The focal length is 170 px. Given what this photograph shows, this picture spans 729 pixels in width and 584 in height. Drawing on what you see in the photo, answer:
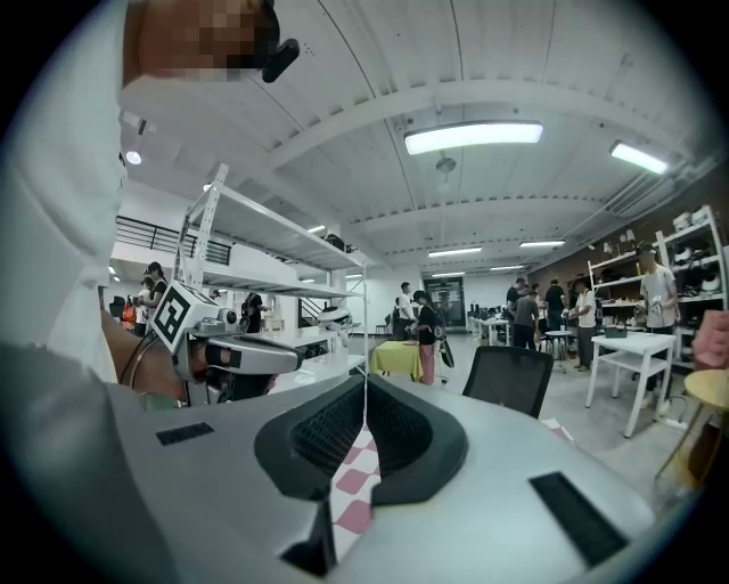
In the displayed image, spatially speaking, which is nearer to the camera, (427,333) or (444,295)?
(427,333)

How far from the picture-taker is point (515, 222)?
9.416 feet

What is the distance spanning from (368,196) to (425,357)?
102.83 inches

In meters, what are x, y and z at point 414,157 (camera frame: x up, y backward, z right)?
(1.546, -1.666, 0.571)

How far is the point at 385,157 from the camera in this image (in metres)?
1.697

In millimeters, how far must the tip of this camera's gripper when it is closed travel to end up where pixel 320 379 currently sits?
1521

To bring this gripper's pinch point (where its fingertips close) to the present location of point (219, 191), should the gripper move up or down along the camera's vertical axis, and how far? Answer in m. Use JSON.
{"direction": "up", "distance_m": 0.571}

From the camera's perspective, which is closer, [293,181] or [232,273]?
[232,273]

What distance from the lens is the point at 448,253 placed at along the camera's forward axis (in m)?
3.763

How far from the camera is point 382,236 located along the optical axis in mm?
3950

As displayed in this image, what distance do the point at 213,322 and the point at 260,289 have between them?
1503 mm

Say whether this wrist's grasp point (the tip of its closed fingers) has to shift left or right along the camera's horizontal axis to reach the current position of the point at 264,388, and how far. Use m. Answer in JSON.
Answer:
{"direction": "left", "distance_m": 0.128}

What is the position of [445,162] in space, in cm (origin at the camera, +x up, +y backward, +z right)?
(119.5, -129.3, 75.3)

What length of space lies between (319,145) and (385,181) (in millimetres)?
997

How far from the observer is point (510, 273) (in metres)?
5.061

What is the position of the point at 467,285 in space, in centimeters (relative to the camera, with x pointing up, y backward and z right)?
(20.1, -563.8, 368.1)

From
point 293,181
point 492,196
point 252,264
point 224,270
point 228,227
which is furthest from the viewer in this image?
point 252,264

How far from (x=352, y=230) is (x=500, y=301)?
5467 millimetres

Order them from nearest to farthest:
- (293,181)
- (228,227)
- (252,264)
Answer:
(228,227)
(293,181)
(252,264)

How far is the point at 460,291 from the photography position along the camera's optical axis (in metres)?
5.800

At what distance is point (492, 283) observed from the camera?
5249mm

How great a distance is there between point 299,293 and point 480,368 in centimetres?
178.0

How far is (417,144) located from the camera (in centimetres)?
114.2

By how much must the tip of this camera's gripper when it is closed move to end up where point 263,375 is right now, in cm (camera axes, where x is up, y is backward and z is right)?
(-5.6, -8.4, -12.3)

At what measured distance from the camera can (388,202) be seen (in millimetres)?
2606

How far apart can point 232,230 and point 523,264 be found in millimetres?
7292

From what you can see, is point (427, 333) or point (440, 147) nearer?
point (440, 147)
